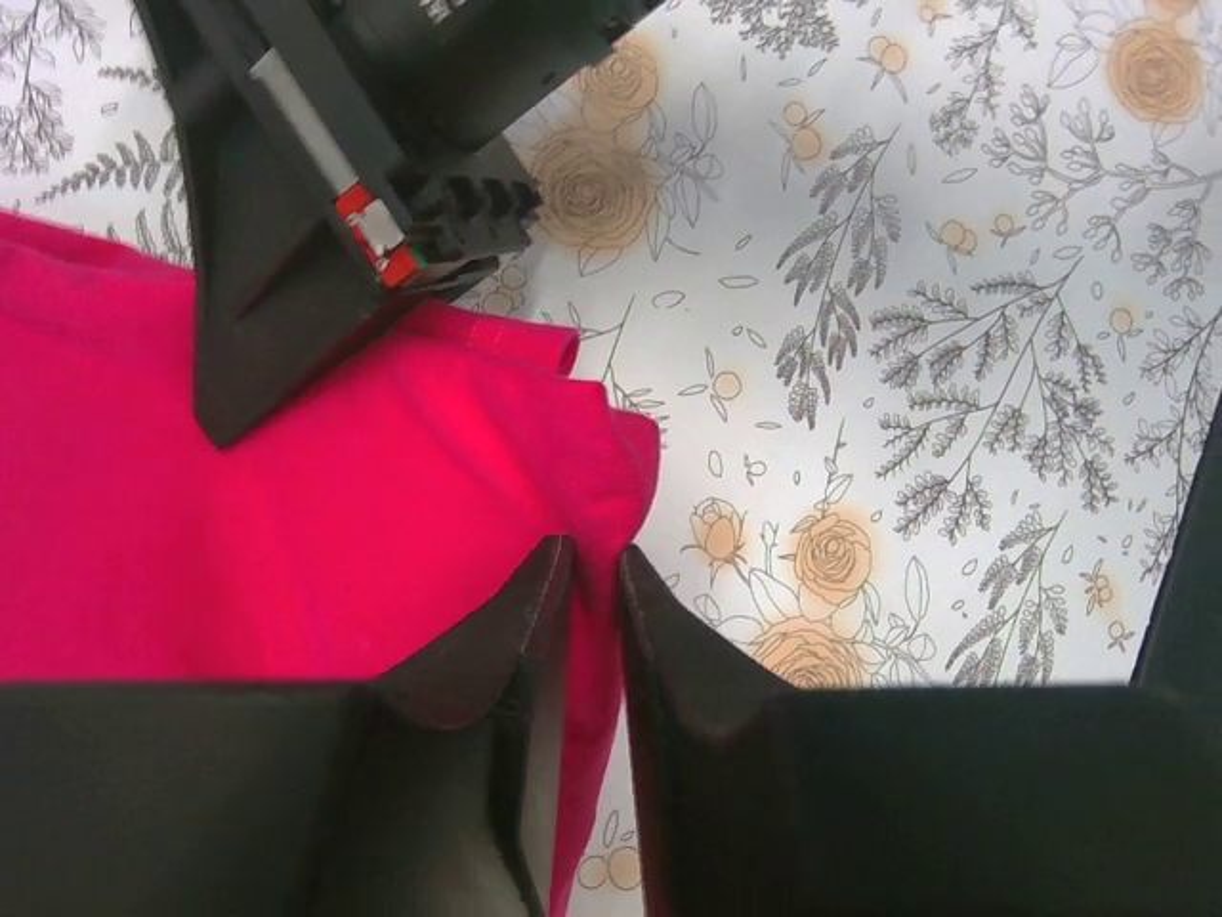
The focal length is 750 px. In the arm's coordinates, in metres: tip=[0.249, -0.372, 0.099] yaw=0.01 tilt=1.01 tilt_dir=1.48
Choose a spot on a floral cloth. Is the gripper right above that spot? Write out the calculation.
Floral cloth: pixel (888, 247)
Where the gripper would land: (589, 555)
Error right in the image ≈ 0.114 m
Error up in the image ≈ 0.104 m
Image right, in the arm's axes = (cos(yaw), sin(yaw)) = (cos(0.01), sin(0.01)) = (1.000, 0.010)
Image up, in the arm's axes = (-sin(yaw), cos(yaw)) = (-0.010, 1.000)
Move = error right · image right + error up · image up = 0.114 · (1.000, 0.010) + 0.104 · (-0.010, 1.000) = (0.113, 0.105) m
Goal = tip + move = (0.249, -0.372) + (0.113, 0.105) = (0.362, -0.267) m
Distance to move = √(0.113² + 0.105²) = 0.154 m
Lined up (within 0.02 m)? 0.154 ≥ 0.02, so no
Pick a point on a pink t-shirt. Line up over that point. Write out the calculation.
Pink t-shirt: pixel (316, 549)
Where the gripper would land: (589, 555)
Error right in the image ≈ -0.064 m
Error up in the image ≈ 0.002 m
Image right, in the arm's axes = (cos(yaw), sin(yaw)) = (cos(0.01), sin(0.01)) = (1.000, 0.010)
Image up, in the arm's axes = (-sin(yaw), cos(yaw)) = (-0.010, 1.000)
Move = error right · image right + error up · image up = -0.064 · (1.000, 0.010) + 0.002 · (-0.010, 1.000) = (-0.064, 0.001) m
Goal = tip + move = (0.249, -0.372) + (-0.064, 0.001) = (0.185, -0.371) m
Distance to move = √((-0.064)² + 0.001²) = 0.064 m
Lined up to begin with (within 0.02 m)? 0.064 ≥ 0.02, so no
